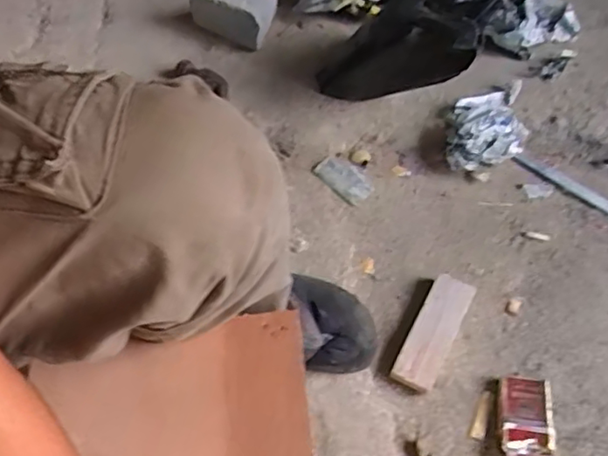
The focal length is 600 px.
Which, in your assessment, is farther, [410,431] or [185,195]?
[410,431]

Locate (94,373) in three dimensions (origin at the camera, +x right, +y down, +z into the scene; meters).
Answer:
(-0.169, 0.117, 0.483)

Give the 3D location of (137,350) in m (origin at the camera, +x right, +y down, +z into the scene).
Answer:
(-0.137, 0.101, 0.495)

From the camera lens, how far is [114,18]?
41.14 inches

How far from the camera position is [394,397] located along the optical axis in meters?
0.709

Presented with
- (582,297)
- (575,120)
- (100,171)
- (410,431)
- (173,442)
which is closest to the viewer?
(100,171)

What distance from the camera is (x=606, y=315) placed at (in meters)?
0.763

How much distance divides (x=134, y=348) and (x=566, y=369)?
518 millimetres

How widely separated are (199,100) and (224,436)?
28.4 cm

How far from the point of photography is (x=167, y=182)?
25.3 centimetres

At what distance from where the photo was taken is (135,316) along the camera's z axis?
276mm

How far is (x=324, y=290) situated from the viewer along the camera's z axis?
736mm

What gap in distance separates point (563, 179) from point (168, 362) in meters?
0.661

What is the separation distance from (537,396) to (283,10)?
77.1 cm

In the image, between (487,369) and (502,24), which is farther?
(502,24)

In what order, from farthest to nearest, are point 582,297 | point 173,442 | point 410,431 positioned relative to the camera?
point 582,297 > point 410,431 > point 173,442

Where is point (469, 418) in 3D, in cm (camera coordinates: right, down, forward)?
(19.1, 22.0, 69.2)

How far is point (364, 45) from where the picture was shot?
846 millimetres

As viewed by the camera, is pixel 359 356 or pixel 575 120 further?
pixel 575 120

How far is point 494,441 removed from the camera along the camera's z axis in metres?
0.671

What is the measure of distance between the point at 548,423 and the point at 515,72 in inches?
22.13

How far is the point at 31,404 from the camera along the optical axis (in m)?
0.286

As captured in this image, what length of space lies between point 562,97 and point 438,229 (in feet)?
1.038
